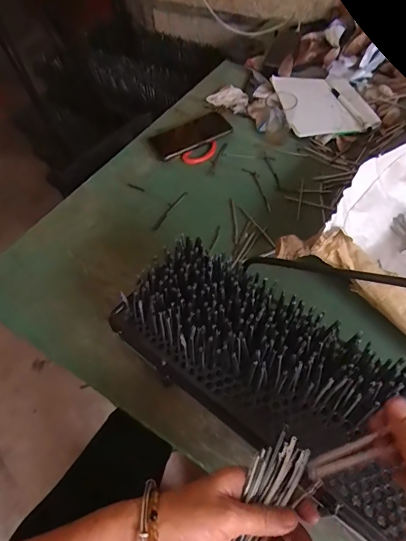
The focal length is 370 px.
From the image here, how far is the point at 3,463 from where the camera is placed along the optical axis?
0.998m

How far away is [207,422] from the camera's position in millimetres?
444

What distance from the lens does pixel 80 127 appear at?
3.864 ft

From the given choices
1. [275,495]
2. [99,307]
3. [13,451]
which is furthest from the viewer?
[13,451]

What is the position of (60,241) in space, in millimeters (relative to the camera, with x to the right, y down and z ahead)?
(-245, -50, 635)

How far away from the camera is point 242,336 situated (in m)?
0.368

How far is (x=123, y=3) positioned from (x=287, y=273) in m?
1.121

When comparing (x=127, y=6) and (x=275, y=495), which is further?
(x=127, y=6)

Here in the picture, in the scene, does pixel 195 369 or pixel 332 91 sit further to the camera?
pixel 332 91

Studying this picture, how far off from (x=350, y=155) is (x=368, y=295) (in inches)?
13.27

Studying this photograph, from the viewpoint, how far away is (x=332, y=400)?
36.7 cm

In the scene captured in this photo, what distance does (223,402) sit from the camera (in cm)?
38.5

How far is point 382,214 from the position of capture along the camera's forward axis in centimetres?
59.9

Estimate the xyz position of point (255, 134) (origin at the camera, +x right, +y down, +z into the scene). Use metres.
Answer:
(0.107, -0.278, 0.755)

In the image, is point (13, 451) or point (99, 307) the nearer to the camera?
point (99, 307)

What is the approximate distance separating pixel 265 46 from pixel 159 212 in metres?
0.622

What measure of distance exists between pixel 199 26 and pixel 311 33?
480mm

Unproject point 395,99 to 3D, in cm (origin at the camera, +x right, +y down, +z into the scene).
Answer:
(41.0, -36.4, 78.4)

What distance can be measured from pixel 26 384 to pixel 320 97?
114.9 cm

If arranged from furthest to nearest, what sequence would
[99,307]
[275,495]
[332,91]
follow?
[332,91] > [99,307] > [275,495]

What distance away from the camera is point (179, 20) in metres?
1.286

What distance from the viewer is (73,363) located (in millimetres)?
512

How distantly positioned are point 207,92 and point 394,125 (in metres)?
0.419
